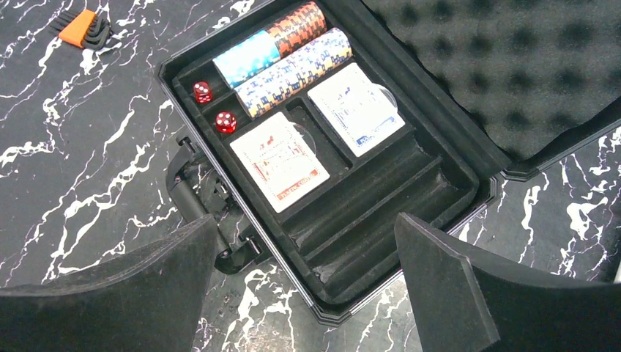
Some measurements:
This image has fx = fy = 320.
The spot at pixel (179, 209): how much farther than the spot at pixel (283, 265)? A rough figure will do.
=> 5 centimeters
For this image, determine the depth of the spot at pixel (6, 173). A rough figure will do.
=> 36 centimeters
What's the distance to the spot at pixel (211, 34) from the camera position? A rough figure will do.
=> 35 centimeters
Is the spot at pixel (231, 35) farther from the camera than the spot at pixel (206, 248)?
=> yes
From this vantage point, how far off is the spot at pixel (552, 121)? A rough figure will do.
=> 28 centimeters
how far is the spot at pixel (231, 35) from the spot at pixel (179, 209) in real life
A rough figure will do.
=> 20 centimeters
